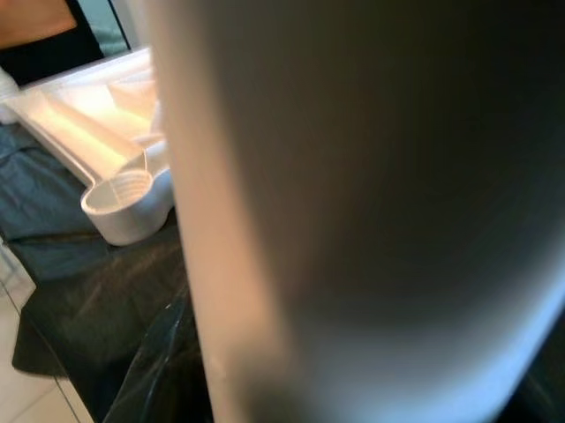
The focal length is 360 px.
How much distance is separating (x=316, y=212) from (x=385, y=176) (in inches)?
0.47

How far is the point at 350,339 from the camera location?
6.1cm

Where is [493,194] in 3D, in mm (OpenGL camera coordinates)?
(34, 2, -58)

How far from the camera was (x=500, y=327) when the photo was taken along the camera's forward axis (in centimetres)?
6.7

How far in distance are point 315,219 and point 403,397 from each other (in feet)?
0.127

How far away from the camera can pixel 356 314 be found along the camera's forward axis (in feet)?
0.198

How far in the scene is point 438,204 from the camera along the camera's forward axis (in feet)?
0.184

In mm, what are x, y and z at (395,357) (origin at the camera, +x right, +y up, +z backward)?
(20, -27, -63)

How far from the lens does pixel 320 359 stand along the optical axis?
2.42 inches

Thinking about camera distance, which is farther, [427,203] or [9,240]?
[9,240]

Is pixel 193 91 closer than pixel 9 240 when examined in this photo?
Yes

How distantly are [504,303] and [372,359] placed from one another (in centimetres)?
2.7

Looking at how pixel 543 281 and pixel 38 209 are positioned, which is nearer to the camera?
pixel 543 281

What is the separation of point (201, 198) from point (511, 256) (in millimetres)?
56

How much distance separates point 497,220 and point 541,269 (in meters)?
0.018

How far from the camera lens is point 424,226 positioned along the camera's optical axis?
0.057 meters

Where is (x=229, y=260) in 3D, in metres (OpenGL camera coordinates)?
(-0.009, -0.009, -0.061)

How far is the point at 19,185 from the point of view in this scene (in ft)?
1.070

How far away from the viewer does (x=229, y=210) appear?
58 millimetres

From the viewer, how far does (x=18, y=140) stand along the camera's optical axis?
413 mm
